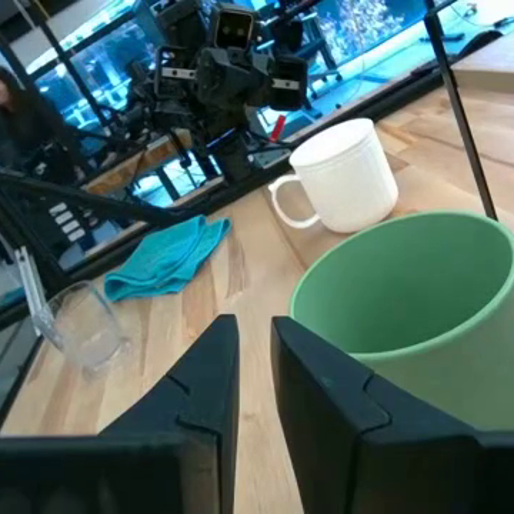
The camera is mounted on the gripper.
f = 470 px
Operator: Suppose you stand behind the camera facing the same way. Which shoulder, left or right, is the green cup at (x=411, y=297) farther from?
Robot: left
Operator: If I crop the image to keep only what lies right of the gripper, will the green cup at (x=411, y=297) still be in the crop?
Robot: yes
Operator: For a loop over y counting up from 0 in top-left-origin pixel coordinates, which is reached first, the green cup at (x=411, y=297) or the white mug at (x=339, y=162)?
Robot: the white mug
